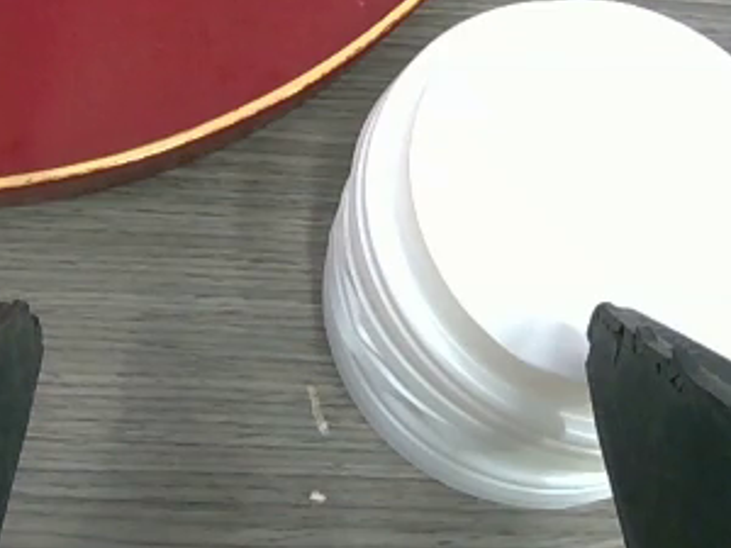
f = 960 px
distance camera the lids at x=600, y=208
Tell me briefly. Somewhere near 17.6 cm.
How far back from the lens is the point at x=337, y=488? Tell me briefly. The depth is 19.7 cm.
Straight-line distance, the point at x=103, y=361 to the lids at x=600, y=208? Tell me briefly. 10.6 cm or so.
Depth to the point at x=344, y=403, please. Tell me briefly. I'd estimate 20.4 cm.
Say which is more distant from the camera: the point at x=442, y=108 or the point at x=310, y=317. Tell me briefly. The point at x=310, y=317 is deeper.
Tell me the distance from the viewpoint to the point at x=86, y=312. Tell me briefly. The depth is 20.6 cm.
